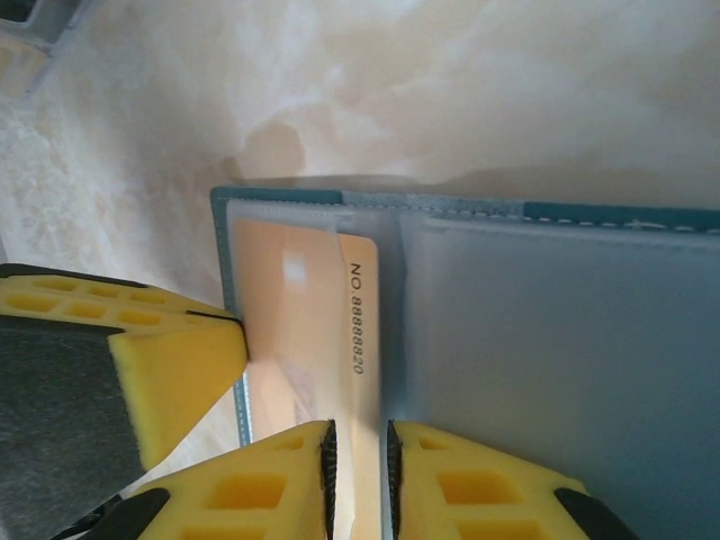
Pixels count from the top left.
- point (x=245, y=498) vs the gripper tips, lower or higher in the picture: Lower.
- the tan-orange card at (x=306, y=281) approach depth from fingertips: 3.5 cm.
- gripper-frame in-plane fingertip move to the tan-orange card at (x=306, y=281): 1.4 cm to the left, then 2.1 cm up.
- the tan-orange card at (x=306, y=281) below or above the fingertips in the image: Above.
